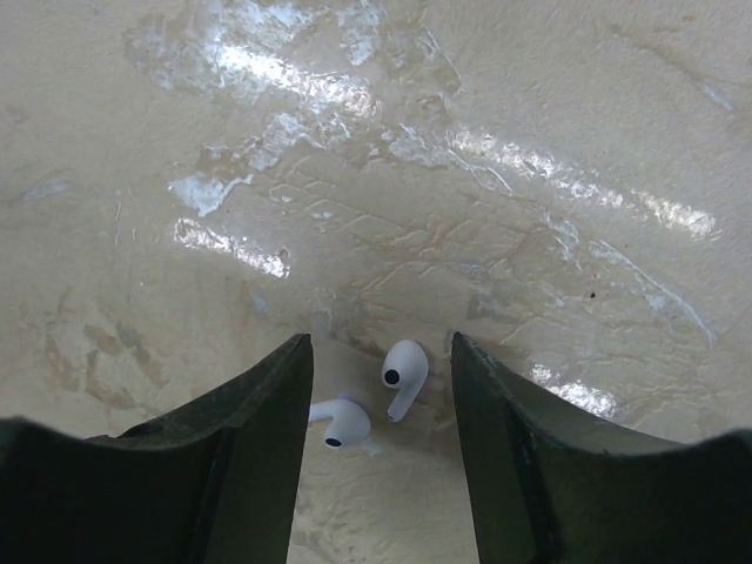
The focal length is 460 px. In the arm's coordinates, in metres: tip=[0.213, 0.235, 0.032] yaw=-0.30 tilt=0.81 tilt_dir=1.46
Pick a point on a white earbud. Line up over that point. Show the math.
White earbud: pixel (405, 363)
Where the gripper would land: (393, 333)
Gap right in the image ≈ 0.005 m
Gap up in the image ≈ -0.010 m
Image right, in the arm's axes = (cos(yaw), sin(yaw)) = (cos(-0.30), sin(-0.30)) = (0.955, -0.296)
Image up, in the arm's axes = (-sin(yaw), cos(yaw)) = (0.296, 0.955)
Move = gap right × image right + gap up × image up = 0.005 × (0.955, -0.296) + (-0.010) × (0.296, 0.955) = (0.002, -0.011) m
Goal = tip + move = (0.213, 0.235) + (0.002, -0.011) = (0.215, 0.224) m
Length of the move = √(0.002² + (-0.011)²) = 0.011 m
Lined up to begin with (within 0.02 m)? 0.011 < 0.02, so yes
